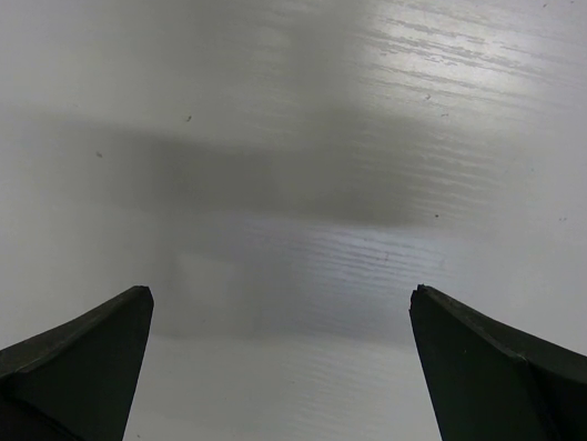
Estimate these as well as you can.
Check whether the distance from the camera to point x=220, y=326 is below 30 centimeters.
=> yes
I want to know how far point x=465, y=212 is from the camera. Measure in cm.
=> approx. 17.1 centimeters
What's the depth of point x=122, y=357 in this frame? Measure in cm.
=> approx. 12.0 centimeters
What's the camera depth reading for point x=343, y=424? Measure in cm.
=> approx. 21.5 centimeters
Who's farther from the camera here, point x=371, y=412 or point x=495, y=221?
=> point x=371, y=412
